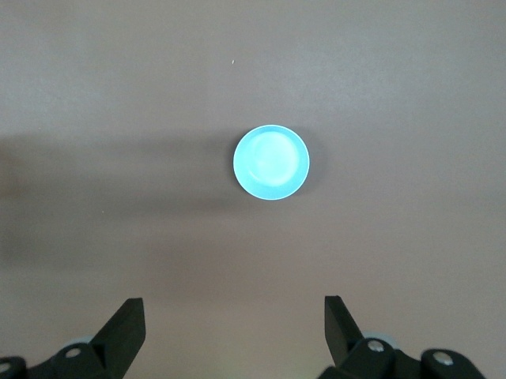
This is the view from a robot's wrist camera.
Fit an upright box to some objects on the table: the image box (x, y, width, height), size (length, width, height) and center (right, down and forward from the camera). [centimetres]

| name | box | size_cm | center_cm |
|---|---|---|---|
| light blue bowl | [233, 125, 77, 76] | [11.9, 11.8, 2.4] | [2.9, -4.6, 50.8] |

